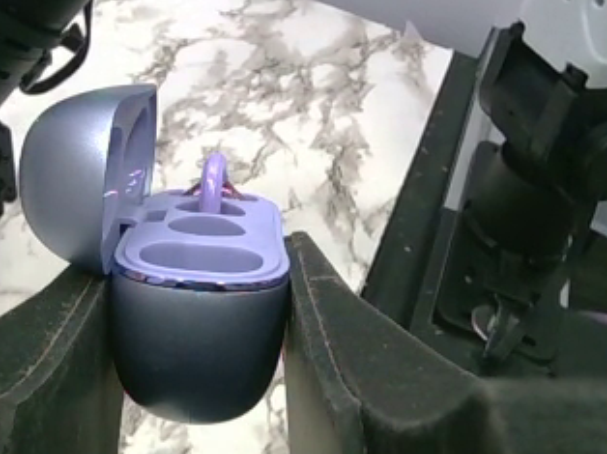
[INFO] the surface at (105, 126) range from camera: 0.105 m.
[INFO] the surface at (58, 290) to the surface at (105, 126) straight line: 0.025 m.
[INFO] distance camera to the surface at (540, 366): 0.440 m.
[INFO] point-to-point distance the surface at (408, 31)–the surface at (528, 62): 0.362 m.
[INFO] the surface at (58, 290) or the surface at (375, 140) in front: The surface at (58, 290).
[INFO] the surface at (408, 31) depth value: 0.759 m.
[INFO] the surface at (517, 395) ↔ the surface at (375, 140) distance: 0.540 m.
